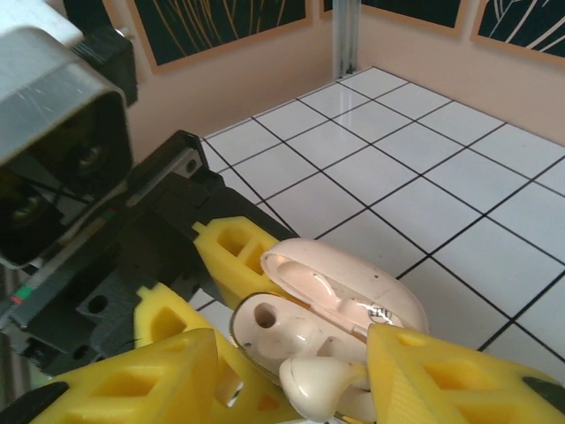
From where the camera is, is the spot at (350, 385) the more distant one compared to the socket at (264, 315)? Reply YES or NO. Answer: NO.
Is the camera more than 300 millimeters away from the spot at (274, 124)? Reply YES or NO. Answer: YES.
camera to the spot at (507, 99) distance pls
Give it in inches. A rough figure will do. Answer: Roughly 21 inches.
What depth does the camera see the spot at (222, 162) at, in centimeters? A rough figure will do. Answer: Roughly 56 centimeters.
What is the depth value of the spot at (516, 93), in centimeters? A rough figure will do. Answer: Roughly 52 centimeters.
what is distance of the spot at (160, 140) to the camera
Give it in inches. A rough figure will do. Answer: Roughly 26 inches.
